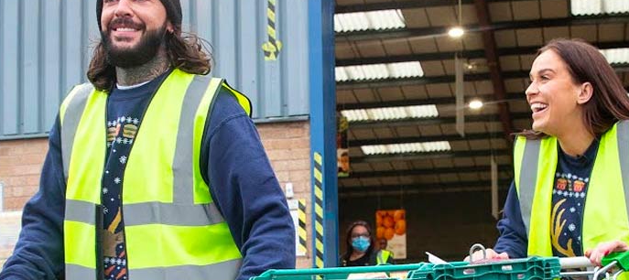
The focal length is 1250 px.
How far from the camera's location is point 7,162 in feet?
34.3

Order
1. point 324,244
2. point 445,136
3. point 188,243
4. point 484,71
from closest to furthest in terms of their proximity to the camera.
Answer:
point 188,243 < point 324,244 < point 484,71 < point 445,136

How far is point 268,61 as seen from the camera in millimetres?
10086

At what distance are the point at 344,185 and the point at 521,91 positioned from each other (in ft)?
30.3

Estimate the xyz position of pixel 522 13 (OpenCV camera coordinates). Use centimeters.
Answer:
(422, -257, 2535)

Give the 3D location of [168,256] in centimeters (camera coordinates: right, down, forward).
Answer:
(-42, 33, 356)

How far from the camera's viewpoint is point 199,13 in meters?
10.3

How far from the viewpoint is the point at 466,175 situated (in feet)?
126

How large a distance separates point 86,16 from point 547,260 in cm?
783

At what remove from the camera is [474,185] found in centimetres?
3907

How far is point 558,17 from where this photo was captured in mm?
25632

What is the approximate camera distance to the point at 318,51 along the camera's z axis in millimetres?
9963

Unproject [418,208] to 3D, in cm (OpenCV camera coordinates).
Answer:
(335, 219, 4002)

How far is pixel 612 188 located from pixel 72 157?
167 cm

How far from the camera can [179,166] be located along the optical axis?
12.0 feet

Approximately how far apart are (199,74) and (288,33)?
20.5 feet

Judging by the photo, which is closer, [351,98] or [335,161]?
[335,161]

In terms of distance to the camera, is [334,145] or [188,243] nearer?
[188,243]

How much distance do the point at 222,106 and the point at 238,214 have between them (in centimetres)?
35

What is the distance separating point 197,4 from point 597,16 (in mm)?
16478

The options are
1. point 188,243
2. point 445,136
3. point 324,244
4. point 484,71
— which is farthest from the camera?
point 445,136

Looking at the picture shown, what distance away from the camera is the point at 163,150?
3676 millimetres

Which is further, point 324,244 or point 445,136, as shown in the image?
point 445,136
